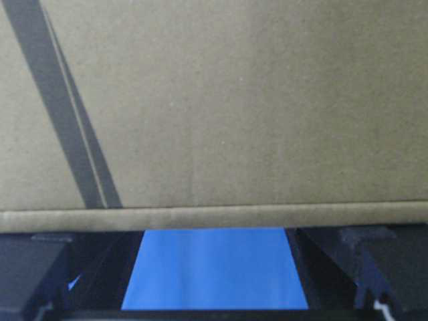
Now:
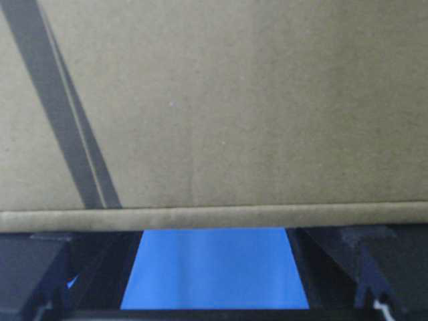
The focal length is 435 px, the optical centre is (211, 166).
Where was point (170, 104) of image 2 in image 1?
moved
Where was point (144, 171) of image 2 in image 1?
moved
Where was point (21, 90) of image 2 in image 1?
moved
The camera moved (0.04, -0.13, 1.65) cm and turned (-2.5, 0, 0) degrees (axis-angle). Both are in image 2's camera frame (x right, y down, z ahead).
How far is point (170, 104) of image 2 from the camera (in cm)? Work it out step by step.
Same point in image 1: it moved, so can't triangulate
Depth by eye ≈ 8.6 cm
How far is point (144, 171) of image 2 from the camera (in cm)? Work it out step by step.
Same point in image 1: it moved, so can't triangulate
Depth by eye ≈ 9.2 cm
